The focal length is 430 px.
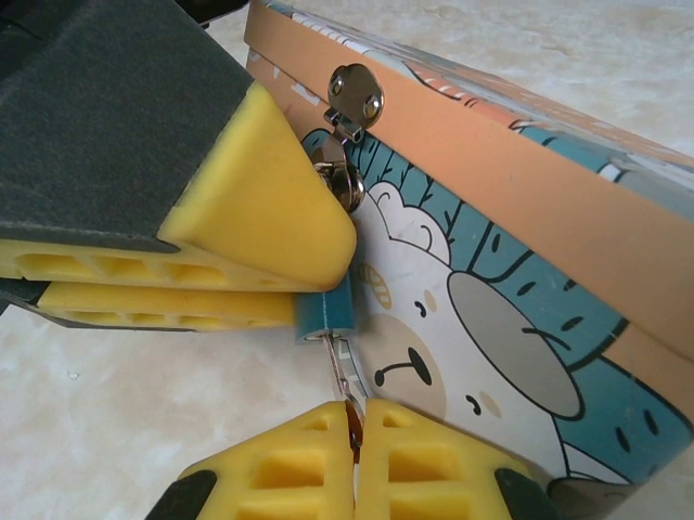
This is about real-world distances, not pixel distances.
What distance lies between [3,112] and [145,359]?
6.44 inches

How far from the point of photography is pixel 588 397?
0.062 metres

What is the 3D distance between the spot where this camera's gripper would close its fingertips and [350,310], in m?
0.025

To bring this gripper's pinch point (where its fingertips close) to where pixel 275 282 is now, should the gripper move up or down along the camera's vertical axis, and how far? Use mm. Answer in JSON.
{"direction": "up", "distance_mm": 32}

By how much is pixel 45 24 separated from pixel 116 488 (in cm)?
16.2

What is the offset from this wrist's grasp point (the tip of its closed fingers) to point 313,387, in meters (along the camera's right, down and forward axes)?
(-0.015, 0.017, 0.088)

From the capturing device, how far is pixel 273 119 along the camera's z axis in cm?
7.6

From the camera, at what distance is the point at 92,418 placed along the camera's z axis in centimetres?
18.6

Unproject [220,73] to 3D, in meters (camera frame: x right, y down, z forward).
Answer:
(-0.022, -0.033, 0.074)

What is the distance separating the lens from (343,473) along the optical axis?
0.063 m

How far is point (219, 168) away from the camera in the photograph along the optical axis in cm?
6.9

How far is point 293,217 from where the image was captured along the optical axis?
0.263 feet

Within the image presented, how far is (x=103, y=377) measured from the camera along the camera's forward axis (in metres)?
0.199

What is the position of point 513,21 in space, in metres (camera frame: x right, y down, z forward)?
(0.162, -0.238, 0.412)

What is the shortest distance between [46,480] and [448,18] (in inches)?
19.38

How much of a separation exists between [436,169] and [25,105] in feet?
0.219

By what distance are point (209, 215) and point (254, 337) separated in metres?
0.144

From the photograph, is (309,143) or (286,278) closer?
(286,278)

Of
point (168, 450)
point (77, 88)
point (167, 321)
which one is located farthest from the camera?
point (168, 450)

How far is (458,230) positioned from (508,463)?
0.039 m

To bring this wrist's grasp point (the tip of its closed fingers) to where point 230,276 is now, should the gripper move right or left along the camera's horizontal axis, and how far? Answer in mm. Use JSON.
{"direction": "left", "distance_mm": 22}

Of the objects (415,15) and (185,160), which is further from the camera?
(415,15)

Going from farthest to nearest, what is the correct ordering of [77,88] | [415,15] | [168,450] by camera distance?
[415,15] > [168,450] > [77,88]

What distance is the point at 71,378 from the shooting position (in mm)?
202

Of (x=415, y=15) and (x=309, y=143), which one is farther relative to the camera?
(x=415, y=15)

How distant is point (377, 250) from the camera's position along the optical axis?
0.316 ft

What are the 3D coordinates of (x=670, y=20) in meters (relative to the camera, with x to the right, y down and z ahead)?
(0.280, -0.212, 0.366)
